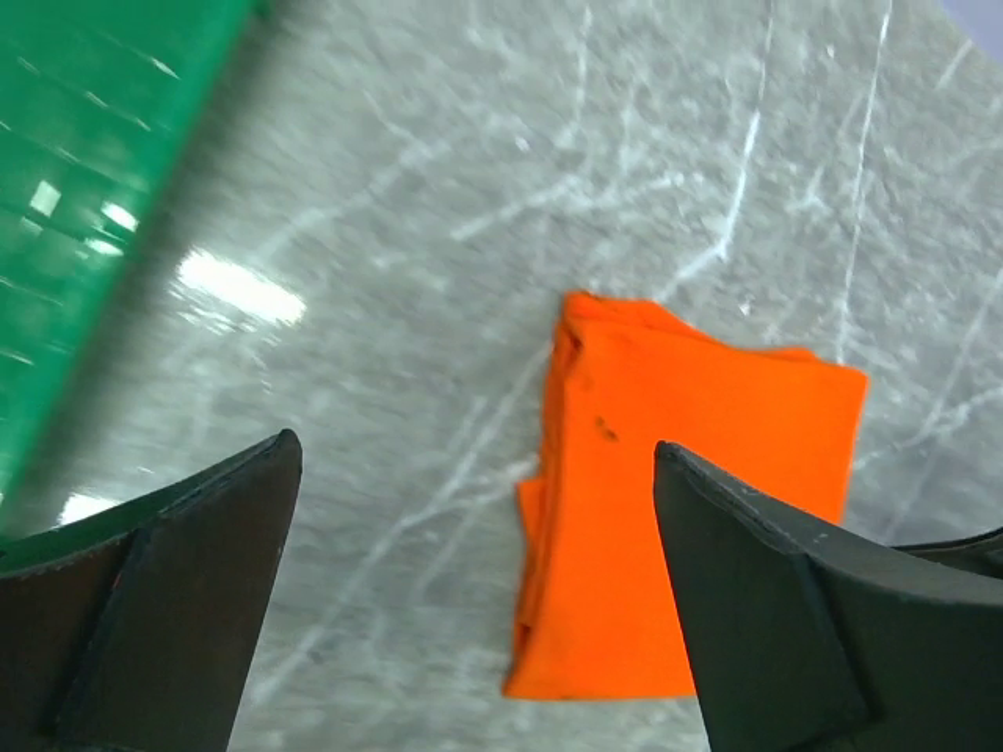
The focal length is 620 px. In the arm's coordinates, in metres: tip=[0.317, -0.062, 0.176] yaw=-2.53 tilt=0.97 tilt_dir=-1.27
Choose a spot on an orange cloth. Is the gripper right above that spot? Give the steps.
Orange cloth: at (638, 379)
Going straight down, the gripper lands at: (350, 421)
Gap right in the picture ≈ 0.154 m
Gap up in the picture ≈ 0.023 m
Picture right, in the arm's axes = (cos(yaw), sin(yaw)) = (cos(-2.53), sin(-2.53)) = (-0.819, -0.574)
Picture up, in the arm's axes = (-sin(yaw), cos(yaw)) = (0.574, -0.819)
Move = gap right · picture right + gap up · picture up = 0.154 · (-0.819, -0.574) + 0.023 · (0.574, -0.819) = (-0.113, -0.107) m
Target = tip + move = (0.317, -0.062) + (-0.113, -0.107) = (0.204, -0.169) m
Length of the move = √((-0.113)² + (-0.107)²) = 0.156 m
Lined up (within 0.02 m)? 0.156 ≥ 0.02, so no
